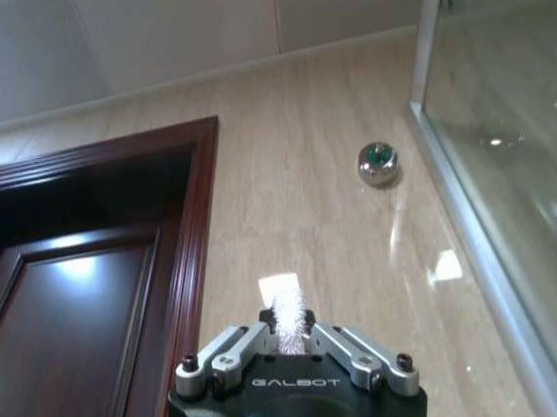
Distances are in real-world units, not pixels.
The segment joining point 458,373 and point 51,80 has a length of 1.323 m.
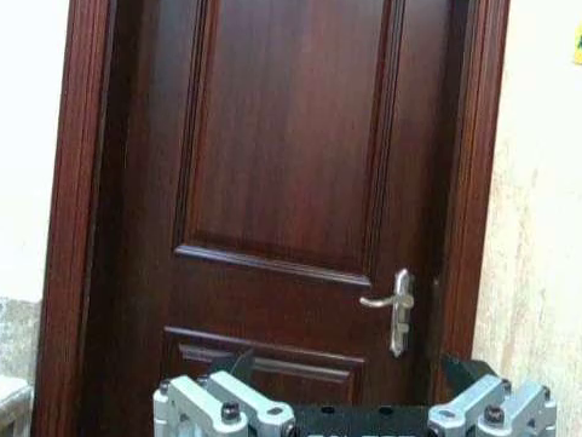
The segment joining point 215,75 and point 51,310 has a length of 0.467 m.
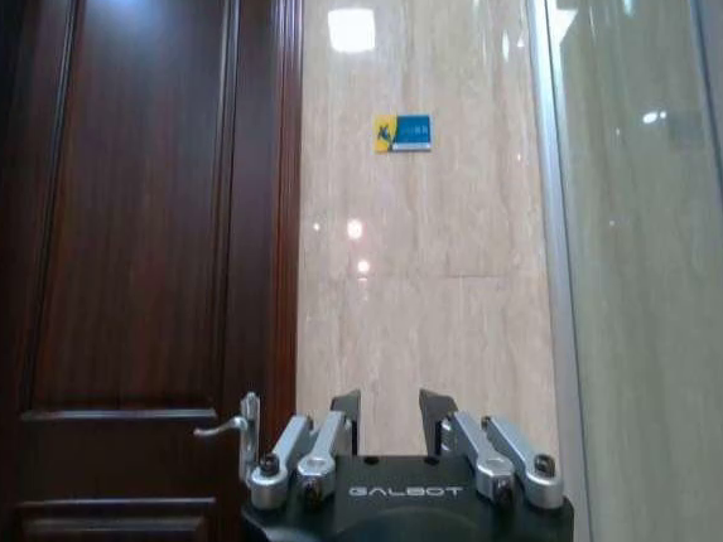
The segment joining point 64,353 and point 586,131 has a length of 1.190 m.
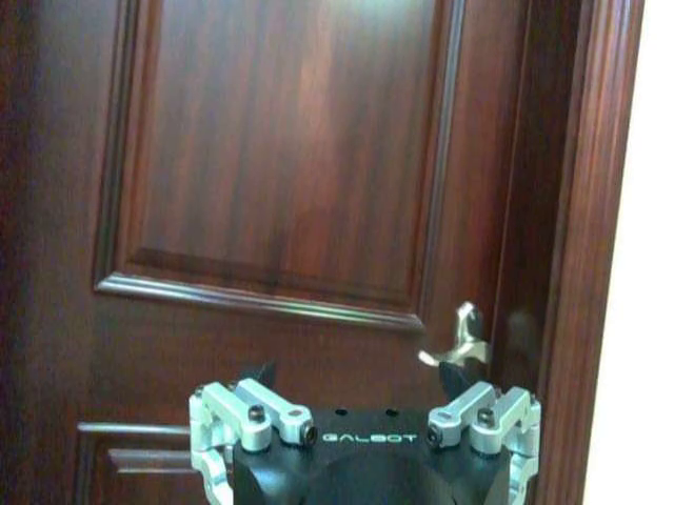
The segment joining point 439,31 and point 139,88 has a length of 0.411 m.
